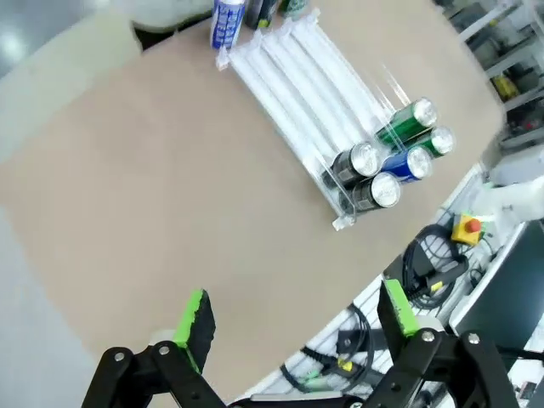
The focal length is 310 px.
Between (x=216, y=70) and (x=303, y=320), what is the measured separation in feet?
1.573

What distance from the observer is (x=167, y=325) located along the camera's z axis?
1.518 feet

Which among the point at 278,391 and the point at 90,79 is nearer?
the point at 278,391

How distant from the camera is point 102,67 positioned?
129.7cm

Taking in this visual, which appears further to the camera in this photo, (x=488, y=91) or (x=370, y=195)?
(x=488, y=91)

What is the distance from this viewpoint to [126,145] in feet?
1.530

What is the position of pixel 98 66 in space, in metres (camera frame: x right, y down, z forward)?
(-0.950, -0.806, 1.291)

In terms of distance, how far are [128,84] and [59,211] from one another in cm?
25.4

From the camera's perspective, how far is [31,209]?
41.2cm

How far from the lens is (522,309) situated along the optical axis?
777 mm

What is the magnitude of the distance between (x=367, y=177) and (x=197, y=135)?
28.8 centimetres

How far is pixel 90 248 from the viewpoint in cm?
44.0

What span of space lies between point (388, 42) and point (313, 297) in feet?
1.980

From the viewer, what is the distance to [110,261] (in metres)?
0.447

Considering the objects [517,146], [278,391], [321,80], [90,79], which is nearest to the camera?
[321,80]

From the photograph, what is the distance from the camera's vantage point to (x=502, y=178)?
1800mm

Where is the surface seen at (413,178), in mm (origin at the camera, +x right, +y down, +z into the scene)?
(211, -63, 441)

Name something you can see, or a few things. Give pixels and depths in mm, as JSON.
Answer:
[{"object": "red button", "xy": [469, 229], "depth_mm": 718}]
